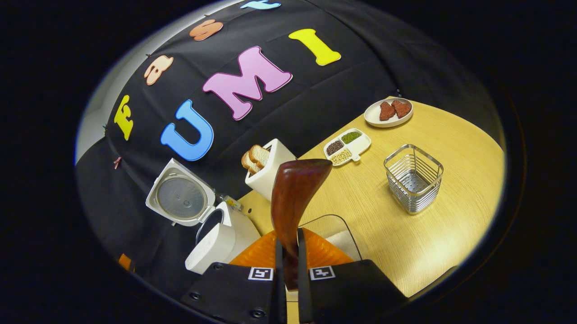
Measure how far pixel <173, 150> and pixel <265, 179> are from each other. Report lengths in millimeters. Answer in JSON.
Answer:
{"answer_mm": 657}
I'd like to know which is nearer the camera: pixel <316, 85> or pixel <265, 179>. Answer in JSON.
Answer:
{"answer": "pixel <265, 179>"}
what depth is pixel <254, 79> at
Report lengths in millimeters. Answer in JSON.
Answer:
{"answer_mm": 525}
